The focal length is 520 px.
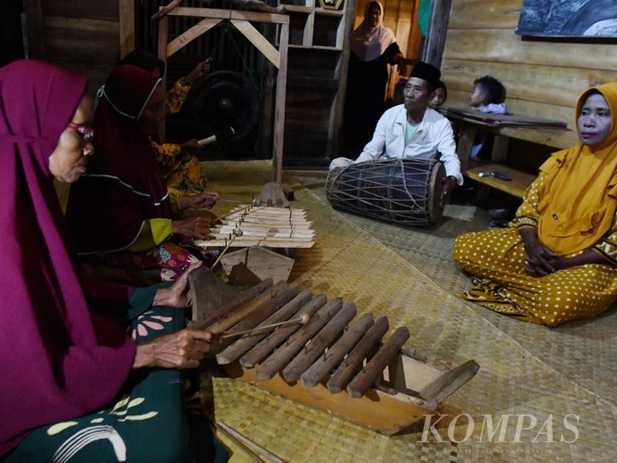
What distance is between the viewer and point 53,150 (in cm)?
152

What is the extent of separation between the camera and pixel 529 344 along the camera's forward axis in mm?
2755

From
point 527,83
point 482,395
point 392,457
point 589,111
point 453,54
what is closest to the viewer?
point 392,457

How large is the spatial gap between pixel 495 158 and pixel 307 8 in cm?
251

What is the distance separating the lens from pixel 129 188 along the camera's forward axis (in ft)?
8.58

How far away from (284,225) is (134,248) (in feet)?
2.89

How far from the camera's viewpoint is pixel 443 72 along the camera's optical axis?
5916 mm

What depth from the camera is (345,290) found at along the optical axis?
3.12m

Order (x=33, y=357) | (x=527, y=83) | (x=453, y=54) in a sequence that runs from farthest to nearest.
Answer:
(x=453, y=54)
(x=527, y=83)
(x=33, y=357)

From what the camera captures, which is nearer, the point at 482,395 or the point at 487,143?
the point at 482,395

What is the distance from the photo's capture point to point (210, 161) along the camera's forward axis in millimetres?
5902

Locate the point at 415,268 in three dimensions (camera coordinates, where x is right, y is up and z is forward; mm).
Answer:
(711, -250, 3540)

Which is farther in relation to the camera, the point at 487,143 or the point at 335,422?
the point at 487,143

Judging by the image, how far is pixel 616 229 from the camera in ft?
9.80

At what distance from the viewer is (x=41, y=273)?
4.95 ft

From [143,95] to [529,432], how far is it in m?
2.32

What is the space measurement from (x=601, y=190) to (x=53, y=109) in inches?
110

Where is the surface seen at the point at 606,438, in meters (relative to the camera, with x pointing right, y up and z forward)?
(1.16, -0.81, 2.09)

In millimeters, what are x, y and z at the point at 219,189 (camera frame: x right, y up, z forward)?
(-843, 400, 4934)

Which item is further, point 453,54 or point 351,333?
point 453,54

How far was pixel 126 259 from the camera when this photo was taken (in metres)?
2.64

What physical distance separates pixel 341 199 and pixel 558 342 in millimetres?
2201

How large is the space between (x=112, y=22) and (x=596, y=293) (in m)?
3.81
